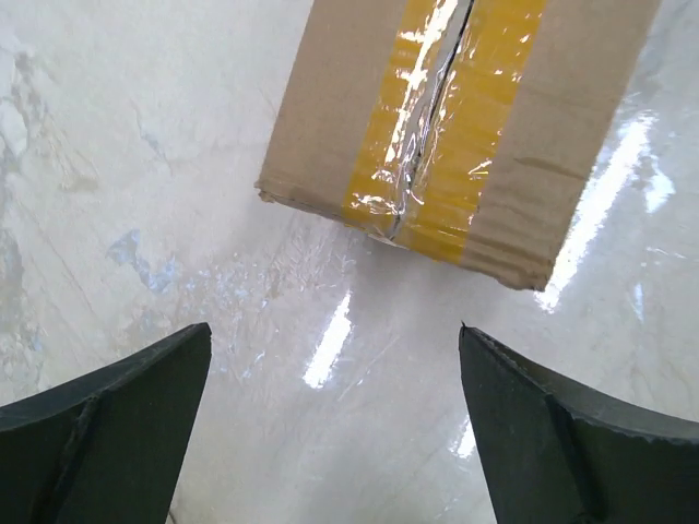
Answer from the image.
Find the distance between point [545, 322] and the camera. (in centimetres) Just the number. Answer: 27
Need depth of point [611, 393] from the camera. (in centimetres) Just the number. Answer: 27
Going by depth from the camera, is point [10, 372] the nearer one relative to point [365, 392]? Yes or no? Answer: no
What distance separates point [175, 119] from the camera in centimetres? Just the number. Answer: 31
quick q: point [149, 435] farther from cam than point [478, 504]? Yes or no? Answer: no
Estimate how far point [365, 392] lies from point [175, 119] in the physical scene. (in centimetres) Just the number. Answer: 24
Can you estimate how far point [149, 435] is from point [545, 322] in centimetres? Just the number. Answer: 24
